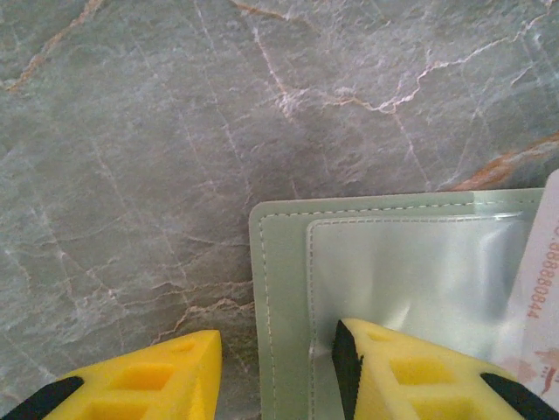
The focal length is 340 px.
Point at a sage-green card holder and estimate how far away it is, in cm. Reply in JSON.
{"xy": [422, 266], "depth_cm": 9.1}
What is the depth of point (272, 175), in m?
0.090
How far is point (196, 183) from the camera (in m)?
0.091
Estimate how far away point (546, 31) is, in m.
0.084
